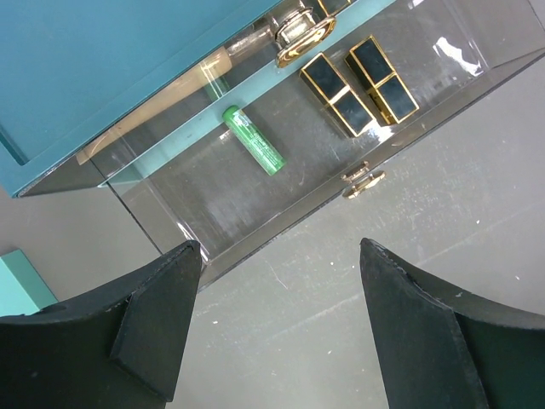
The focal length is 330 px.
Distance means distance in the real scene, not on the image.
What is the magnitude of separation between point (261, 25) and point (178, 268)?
135mm

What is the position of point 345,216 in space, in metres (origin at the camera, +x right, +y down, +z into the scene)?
(0.066, 0.011, 0.321)

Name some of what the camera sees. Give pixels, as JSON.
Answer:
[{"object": "clear drawer", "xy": [222, 195]}]

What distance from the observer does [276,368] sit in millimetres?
339

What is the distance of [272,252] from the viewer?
0.324 m

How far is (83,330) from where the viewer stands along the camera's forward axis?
0.206ft

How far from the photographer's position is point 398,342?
3.95 inches

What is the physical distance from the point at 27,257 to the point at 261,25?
313mm

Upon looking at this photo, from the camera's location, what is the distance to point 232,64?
0.184 meters

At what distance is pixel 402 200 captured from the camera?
1.051ft

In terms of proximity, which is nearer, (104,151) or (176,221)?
(104,151)

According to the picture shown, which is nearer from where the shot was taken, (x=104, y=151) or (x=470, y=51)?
(x=104, y=151)

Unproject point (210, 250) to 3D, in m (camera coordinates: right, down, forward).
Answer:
(-0.064, 0.044, 0.322)

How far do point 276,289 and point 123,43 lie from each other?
248mm

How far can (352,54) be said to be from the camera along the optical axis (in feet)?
0.903

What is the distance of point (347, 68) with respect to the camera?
0.301 meters

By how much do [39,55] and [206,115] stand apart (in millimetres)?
159

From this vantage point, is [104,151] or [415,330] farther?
[104,151]
